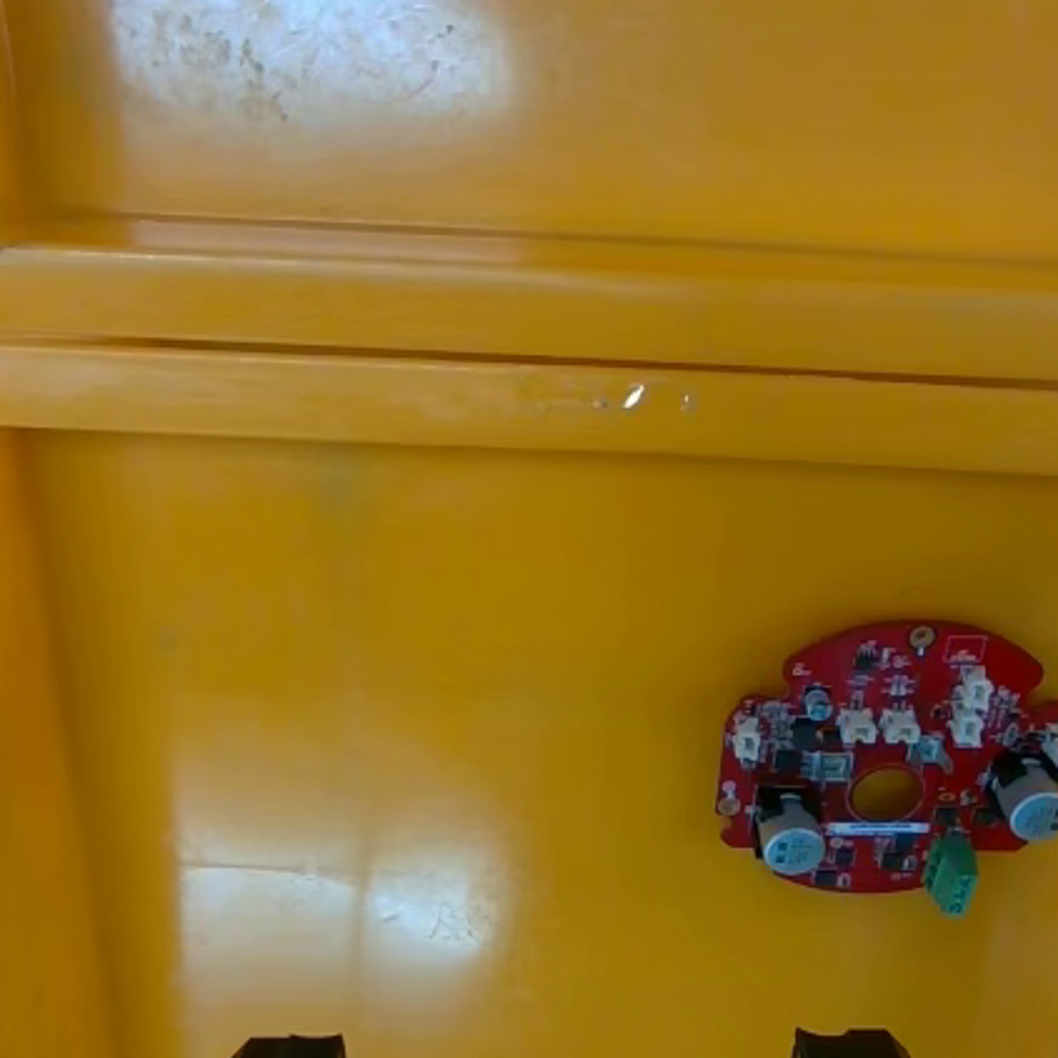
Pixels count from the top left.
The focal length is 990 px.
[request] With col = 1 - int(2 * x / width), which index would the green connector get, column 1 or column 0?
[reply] Column 0
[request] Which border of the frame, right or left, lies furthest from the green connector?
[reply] Left
